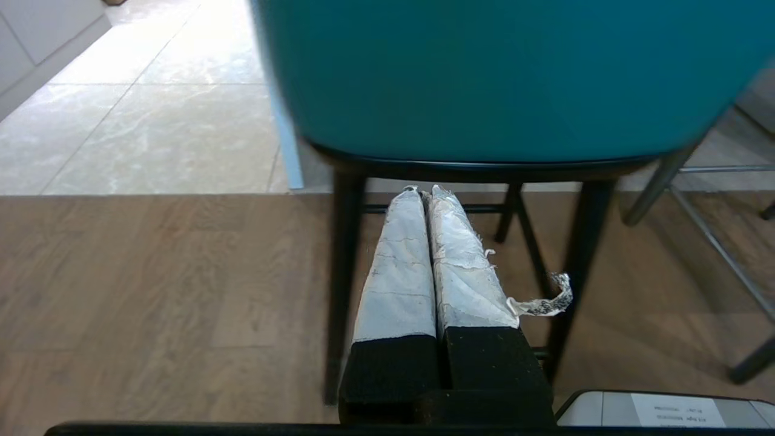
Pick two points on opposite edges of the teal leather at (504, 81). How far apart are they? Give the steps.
Real span ~ 32.8 cm
Opposite edges: (277, 81), (748, 81)
Span in pixels = 748 - 277 = 471 px
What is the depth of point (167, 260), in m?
0.926
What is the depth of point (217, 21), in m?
1.867
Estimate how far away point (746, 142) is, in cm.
128.7
